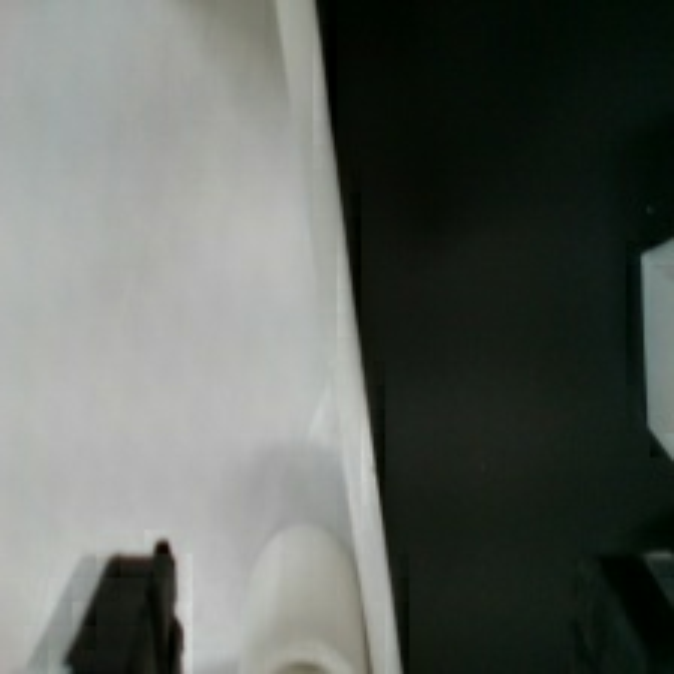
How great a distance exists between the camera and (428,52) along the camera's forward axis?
0.113 m

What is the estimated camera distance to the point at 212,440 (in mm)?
127

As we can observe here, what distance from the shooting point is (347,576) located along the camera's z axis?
5.10 inches

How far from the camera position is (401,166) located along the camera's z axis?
11.8 cm

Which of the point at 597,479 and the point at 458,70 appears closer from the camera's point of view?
the point at 458,70

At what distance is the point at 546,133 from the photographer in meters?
0.118

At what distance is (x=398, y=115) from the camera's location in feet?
0.379

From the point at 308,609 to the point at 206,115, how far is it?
72 mm

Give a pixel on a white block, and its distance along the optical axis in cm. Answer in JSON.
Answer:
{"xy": [657, 332], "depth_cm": 12.5}

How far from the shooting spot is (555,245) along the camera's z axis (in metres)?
0.124

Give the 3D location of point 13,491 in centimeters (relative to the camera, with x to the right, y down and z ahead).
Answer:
(-8.7, 2.4, 12.6)

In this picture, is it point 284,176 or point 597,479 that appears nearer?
point 284,176

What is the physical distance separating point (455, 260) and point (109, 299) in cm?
8.7

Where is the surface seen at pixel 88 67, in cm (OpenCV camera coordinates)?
(-5.6, -3.3, 10.6)

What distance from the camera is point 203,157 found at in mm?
112

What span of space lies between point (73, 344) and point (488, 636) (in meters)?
0.127
